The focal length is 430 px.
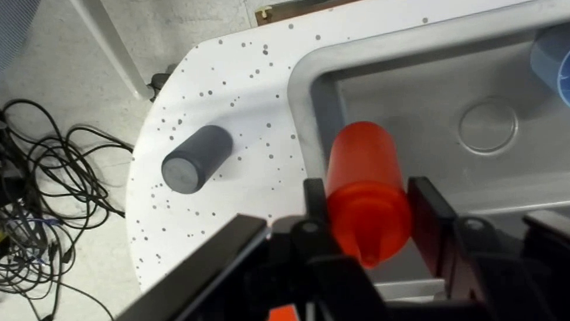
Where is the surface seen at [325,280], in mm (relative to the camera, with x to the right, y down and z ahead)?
(9, 26, 95)

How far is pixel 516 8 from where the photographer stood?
0.22 m

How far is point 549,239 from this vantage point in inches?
4.50

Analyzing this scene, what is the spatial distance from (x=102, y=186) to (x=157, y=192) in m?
0.81

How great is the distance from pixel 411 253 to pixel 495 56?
0.15m

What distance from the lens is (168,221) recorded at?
33.4 cm

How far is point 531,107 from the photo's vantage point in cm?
30.4

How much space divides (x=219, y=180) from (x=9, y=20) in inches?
11.41

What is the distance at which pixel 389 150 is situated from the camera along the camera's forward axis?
0.19 metres

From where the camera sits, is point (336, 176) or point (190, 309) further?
point (336, 176)

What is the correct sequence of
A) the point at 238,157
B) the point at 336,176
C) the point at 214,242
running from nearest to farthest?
the point at 214,242 → the point at 336,176 → the point at 238,157

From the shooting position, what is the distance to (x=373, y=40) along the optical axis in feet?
0.81

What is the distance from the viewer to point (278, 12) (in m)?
0.27

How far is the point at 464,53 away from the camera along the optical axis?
0.981ft

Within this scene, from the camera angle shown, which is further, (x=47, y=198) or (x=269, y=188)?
(x=47, y=198)

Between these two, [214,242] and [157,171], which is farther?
[157,171]

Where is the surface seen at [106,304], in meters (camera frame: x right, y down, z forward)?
(-0.490, 0.395, 1.203)

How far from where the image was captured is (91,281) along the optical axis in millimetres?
1184

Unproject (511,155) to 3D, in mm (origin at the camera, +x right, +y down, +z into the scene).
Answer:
(170, -4, 318)

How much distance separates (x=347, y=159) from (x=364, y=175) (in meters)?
0.02

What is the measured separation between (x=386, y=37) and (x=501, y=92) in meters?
0.12

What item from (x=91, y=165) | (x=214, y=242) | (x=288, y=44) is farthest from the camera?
(x=91, y=165)

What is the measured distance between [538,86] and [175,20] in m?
0.72
